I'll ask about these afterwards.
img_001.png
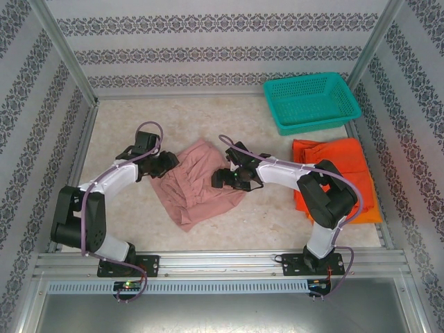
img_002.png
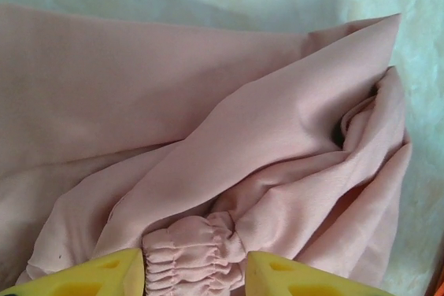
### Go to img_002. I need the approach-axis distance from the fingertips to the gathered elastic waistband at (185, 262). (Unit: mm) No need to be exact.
The remaining forward travel before the fingers are even with the gathered elastic waistband at (185, 262) is 21 mm.

